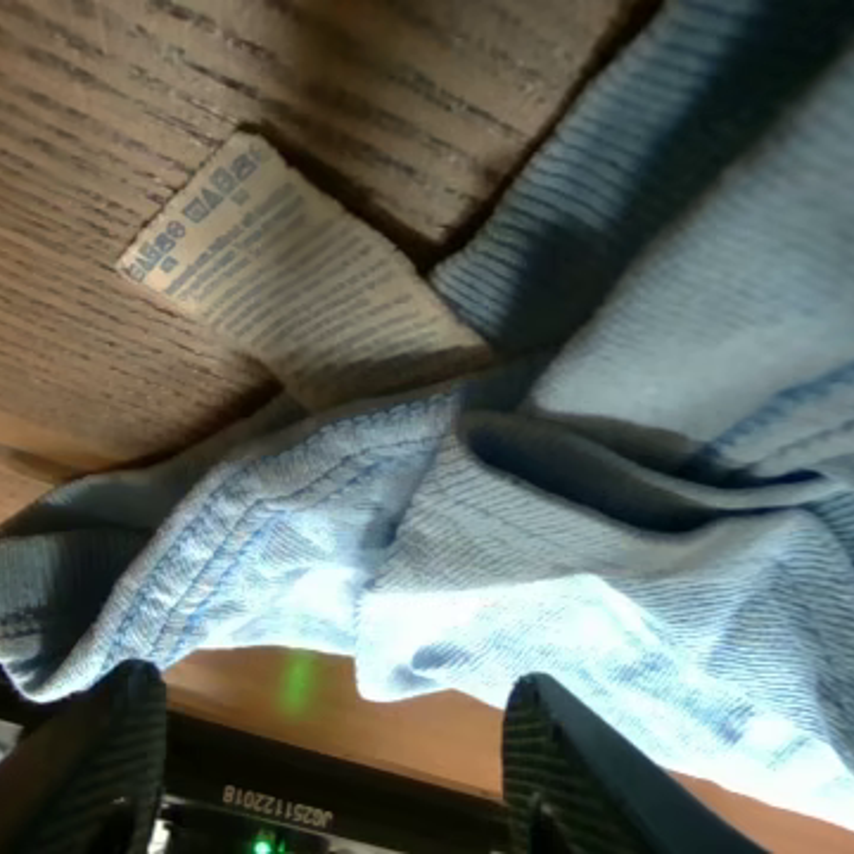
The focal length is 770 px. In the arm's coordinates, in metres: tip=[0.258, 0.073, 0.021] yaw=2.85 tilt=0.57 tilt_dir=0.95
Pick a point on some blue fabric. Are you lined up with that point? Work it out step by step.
Blue fabric: pixel (845, 186)
Where the gripper would land: (376, 488)
Error right in the picture ≈ 0.032 m
Error up in the picture ≈ 0.063 m
Picture right, in the arm's axes = (cos(yaw), sin(yaw)) = (cos(2.85), sin(2.85)) = (-0.958, 0.287)
Picture up, in the arm's axes = (-sin(yaw), cos(yaw)) = (-0.287, -0.958)
Move = error right × picture right + error up × picture up = 0.032 × (-0.958, 0.287) + 0.063 × (-0.287, -0.958) = (-0.049, -0.051) m
Goal = tip + move = (0.258, 0.073) + (-0.049, -0.051) = (0.209, 0.022) m
Length of the move = √((-0.049)² + (-0.051)²) = 0.071 m
Lined up (within 0.02 m)? 0.071 ≥ 0.02, so no
